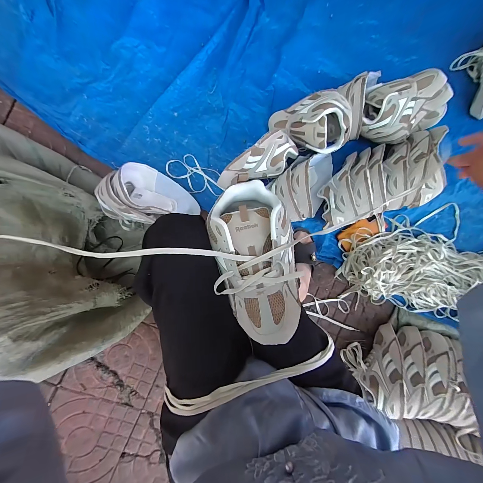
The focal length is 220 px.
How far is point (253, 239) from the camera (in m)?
0.300
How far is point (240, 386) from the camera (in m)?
0.332
